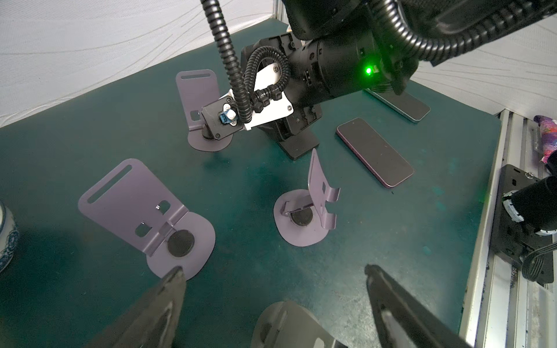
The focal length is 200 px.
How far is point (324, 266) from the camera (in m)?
0.26
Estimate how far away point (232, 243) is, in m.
0.27
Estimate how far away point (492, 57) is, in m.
0.45
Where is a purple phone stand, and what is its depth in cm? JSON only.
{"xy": [128, 202], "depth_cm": 18.5}
